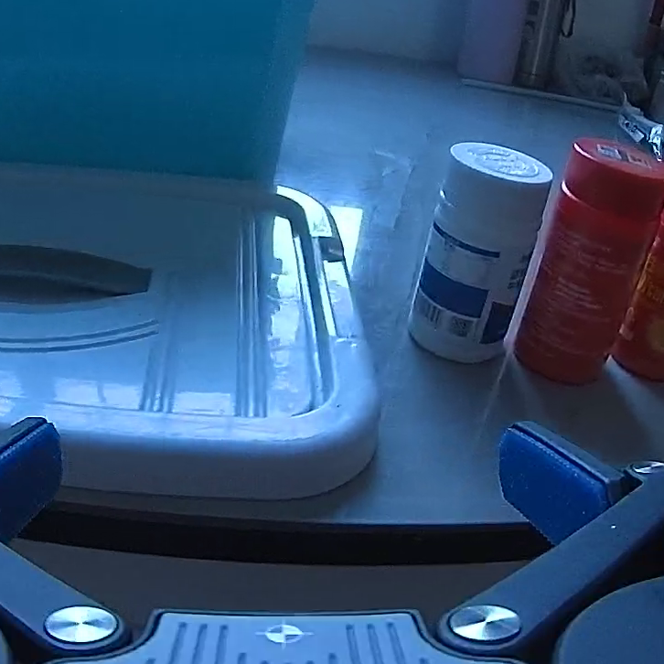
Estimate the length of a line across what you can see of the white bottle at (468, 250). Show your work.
Physical span ≈ 4.6 cm
Endpoints: (427, 240), (526, 266)
Span in pixels = √((526 - 427)² + (266 - 240)²) = 102 px
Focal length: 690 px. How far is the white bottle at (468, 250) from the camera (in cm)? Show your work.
Distance from the camera = focal length · physical span / span in pixels = 690 · 4.6 / 102 = 31.1 cm
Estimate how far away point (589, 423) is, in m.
0.284
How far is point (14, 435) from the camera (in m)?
0.118
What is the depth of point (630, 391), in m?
0.310
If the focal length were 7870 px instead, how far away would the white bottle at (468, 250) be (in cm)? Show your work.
Distance from the camera = focal length · physical span / span in pixels = 7870 · 4.6 / 102 = 354.9 cm
